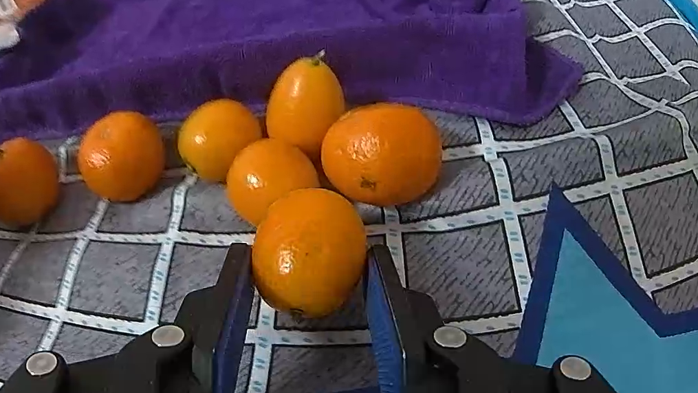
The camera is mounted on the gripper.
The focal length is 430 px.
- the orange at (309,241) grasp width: 29 millimeters
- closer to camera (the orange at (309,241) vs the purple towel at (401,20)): The orange
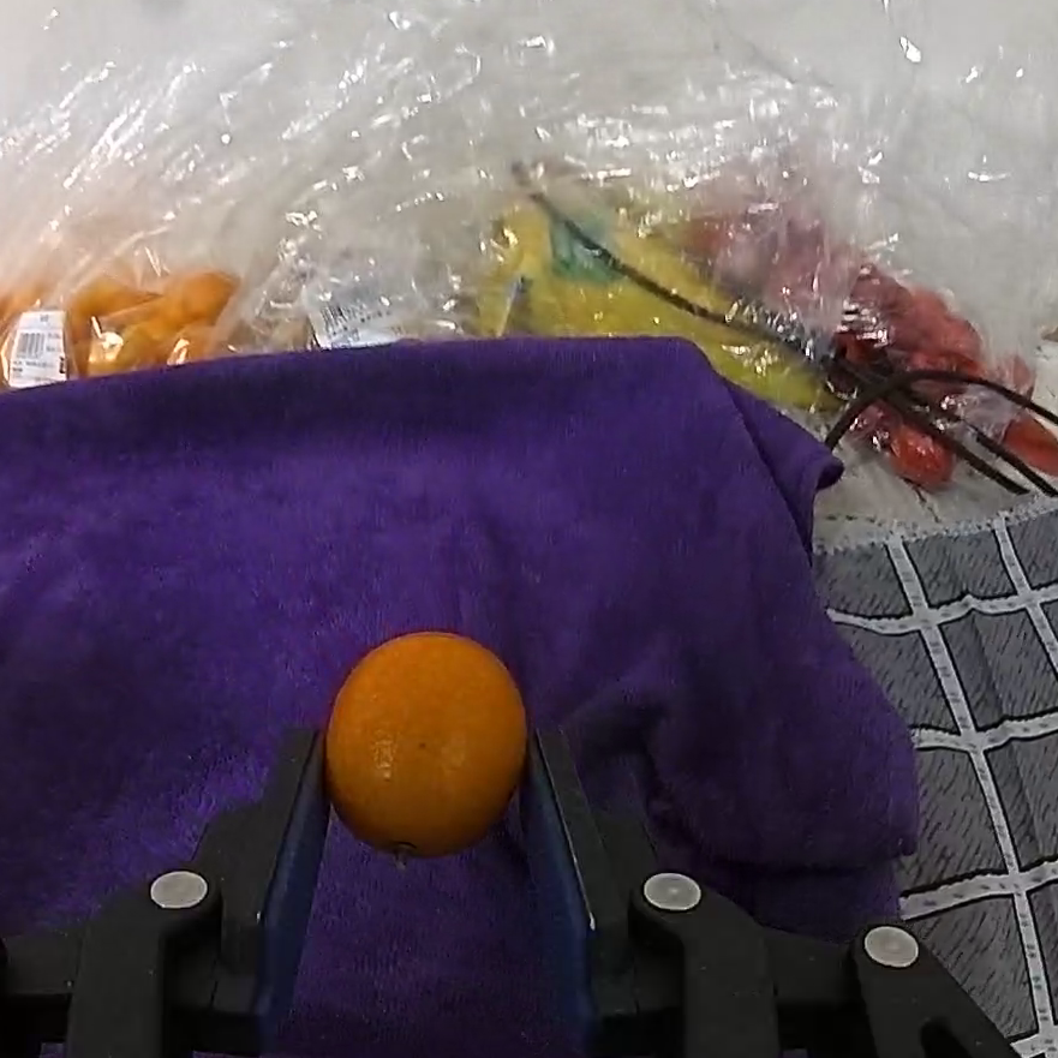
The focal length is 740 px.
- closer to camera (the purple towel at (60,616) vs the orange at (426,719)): The orange
